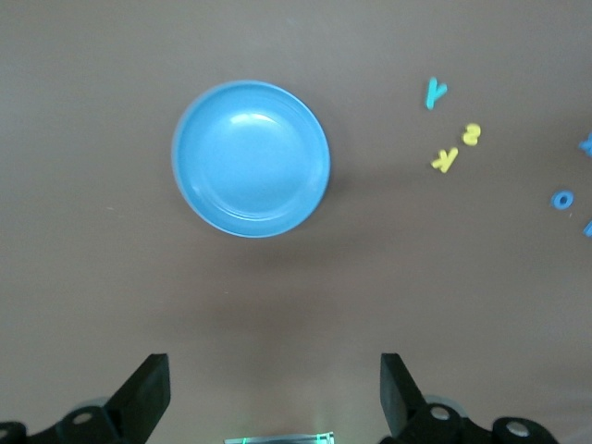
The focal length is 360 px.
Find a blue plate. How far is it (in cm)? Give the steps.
Pixel: (252, 164)
Edge pixels: (172, 159), (329, 159)
Apparent size = 329 - 172 = 157 px
True size ~ 19.7 cm
Depth = focal length * true size / apparent size = 360 * 19.7 / 157 = 45.2 cm
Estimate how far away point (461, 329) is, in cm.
55.8
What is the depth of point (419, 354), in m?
0.57
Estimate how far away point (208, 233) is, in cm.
50.9
